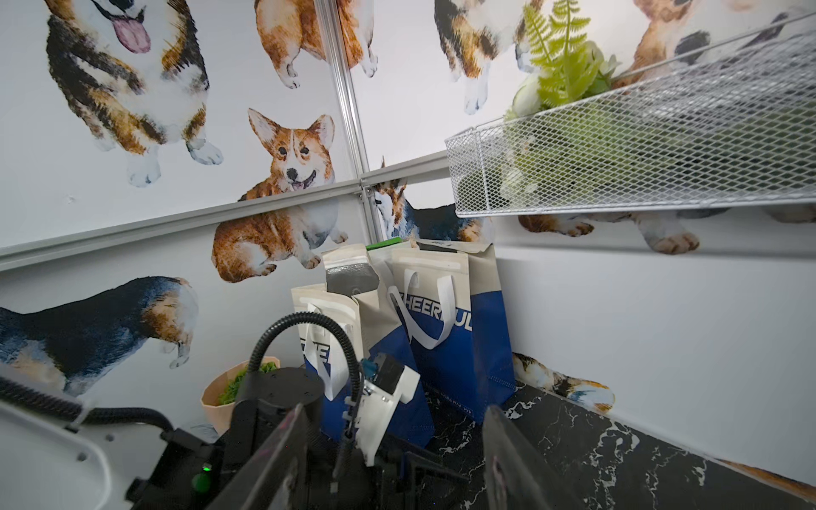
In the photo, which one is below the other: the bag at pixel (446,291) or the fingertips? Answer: The fingertips.
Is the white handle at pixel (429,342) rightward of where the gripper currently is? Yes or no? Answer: Yes.
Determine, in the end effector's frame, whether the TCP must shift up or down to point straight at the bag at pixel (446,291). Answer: down
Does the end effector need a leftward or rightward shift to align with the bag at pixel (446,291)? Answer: right
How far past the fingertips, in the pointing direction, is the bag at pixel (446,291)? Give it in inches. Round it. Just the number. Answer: 13
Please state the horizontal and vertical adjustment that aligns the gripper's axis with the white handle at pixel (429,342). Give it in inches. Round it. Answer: 2 right and 10 down
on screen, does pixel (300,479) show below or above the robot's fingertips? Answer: Below.
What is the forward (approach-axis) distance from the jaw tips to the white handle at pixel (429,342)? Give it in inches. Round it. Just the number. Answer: 13
